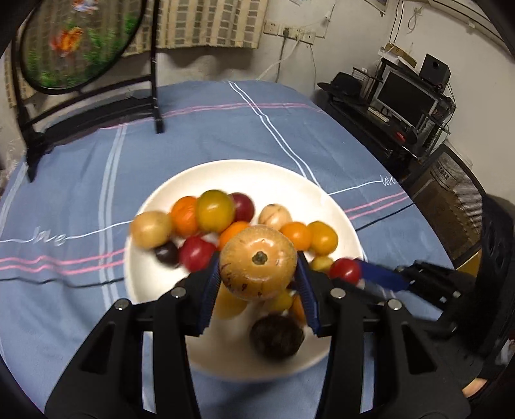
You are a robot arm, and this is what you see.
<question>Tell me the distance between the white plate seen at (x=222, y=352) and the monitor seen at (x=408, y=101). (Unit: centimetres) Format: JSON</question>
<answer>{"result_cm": 154.1}</answer>
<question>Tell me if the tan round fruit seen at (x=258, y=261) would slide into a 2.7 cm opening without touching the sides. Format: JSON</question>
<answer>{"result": false}</answer>
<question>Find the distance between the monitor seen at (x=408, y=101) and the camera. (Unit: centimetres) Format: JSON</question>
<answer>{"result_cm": 89.9}</answer>
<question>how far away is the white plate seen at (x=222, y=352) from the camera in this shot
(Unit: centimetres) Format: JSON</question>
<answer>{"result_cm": 13.7}</answer>
